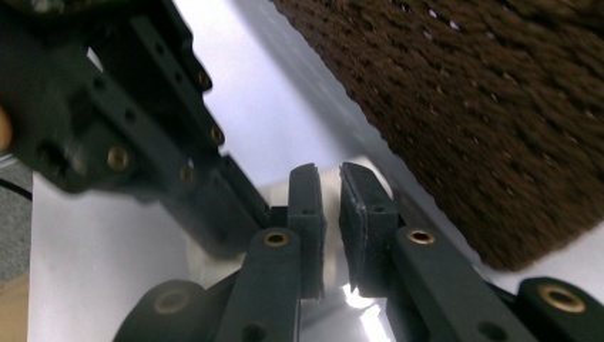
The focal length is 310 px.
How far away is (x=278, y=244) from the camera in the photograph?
0.227ft

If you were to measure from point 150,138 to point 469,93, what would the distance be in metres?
0.12

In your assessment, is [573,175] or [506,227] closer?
[573,175]

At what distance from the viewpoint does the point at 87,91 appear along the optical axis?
0.07m

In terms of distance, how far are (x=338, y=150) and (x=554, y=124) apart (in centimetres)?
11.2

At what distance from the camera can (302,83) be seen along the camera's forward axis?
22.8 cm

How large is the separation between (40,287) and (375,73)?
20.7 cm

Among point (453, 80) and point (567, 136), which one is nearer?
point (567, 136)

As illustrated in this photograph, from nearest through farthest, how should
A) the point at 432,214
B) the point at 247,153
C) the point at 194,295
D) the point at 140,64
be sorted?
the point at 194,295 → the point at 140,64 → the point at 432,214 → the point at 247,153

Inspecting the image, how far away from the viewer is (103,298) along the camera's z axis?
145mm

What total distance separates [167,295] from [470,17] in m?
0.12

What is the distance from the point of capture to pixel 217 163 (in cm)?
10.2

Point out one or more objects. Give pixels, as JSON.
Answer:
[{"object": "cloth", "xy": [328, 208]}]

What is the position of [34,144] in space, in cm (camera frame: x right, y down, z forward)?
(-5.4, -0.5, 6.2)

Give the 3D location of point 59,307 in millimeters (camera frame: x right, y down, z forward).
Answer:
(-113, 64, 144)

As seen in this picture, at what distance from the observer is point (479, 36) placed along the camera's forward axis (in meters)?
0.11

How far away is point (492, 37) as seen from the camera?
0.10m

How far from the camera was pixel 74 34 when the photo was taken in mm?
77
